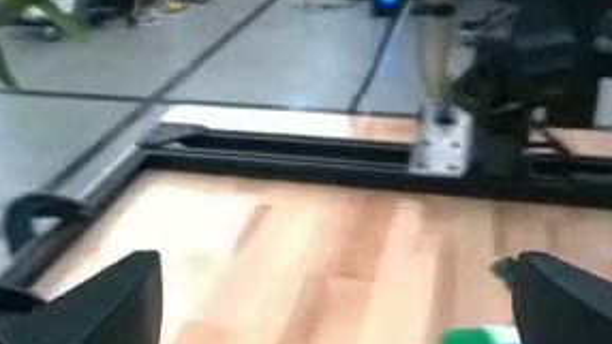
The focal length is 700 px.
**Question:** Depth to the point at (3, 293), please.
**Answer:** About 39.6 cm.

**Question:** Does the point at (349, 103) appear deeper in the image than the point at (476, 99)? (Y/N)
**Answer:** Y.

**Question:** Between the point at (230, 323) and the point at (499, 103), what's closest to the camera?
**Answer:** The point at (230, 323).

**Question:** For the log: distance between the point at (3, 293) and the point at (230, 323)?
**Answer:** About 17.5 cm.

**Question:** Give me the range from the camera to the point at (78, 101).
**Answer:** About 331.9 cm.

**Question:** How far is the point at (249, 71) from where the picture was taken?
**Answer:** About 359.9 cm.

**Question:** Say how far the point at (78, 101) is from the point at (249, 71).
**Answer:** About 87.7 cm.

